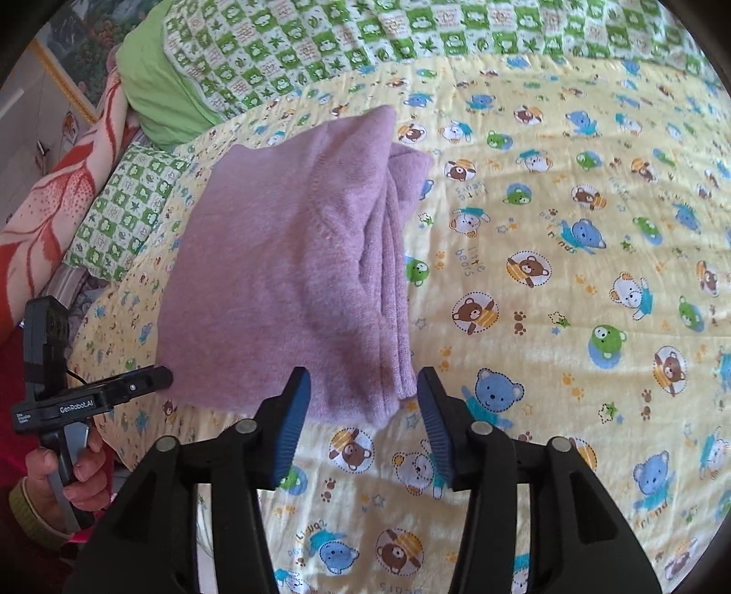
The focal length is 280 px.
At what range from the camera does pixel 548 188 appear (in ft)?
0.594

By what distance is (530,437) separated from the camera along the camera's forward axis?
0.366 ft

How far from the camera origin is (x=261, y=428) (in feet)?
0.248

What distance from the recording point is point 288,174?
0.226m

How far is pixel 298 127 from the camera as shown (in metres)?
0.342

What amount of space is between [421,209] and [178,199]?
48.6 centimetres

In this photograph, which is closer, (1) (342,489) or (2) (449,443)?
(2) (449,443)

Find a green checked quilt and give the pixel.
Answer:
(320, 50)

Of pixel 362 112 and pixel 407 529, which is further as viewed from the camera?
pixel 362 112

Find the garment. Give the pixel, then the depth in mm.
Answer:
[293,274], 149 mm

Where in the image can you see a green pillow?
(156,92)

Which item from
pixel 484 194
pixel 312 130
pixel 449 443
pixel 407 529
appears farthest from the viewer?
pixel 312 130

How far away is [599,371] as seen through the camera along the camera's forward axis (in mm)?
109

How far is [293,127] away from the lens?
34.7 cm

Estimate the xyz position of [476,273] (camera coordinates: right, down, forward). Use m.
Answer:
(0.078, -0.019, 0.181)

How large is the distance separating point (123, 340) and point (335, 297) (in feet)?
1.434

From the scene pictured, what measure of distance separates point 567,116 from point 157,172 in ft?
2.409

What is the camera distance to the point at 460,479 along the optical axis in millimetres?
63

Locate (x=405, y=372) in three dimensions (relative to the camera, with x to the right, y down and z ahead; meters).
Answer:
(0.024, 0.040, 0.154)

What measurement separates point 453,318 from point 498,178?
13.9 centimetres
